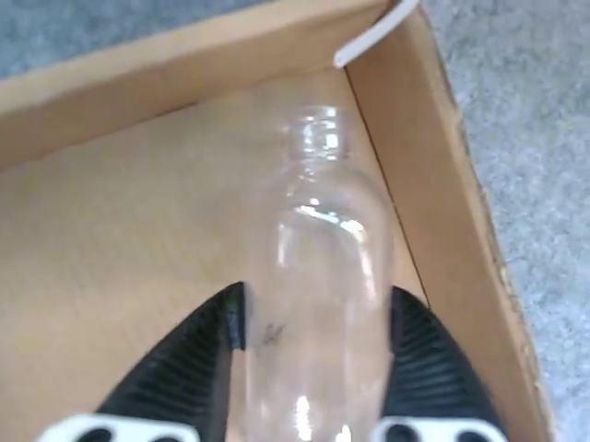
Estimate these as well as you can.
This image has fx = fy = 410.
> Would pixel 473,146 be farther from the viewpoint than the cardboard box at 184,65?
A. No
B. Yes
B.
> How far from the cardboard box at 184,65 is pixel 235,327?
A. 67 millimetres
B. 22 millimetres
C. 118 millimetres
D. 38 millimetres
A.
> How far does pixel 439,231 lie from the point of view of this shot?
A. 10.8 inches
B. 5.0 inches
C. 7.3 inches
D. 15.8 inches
B.
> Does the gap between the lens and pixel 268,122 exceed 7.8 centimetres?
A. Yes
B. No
A.
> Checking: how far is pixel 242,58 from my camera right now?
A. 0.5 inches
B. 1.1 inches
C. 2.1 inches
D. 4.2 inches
D.
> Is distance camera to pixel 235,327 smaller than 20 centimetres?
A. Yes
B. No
A.
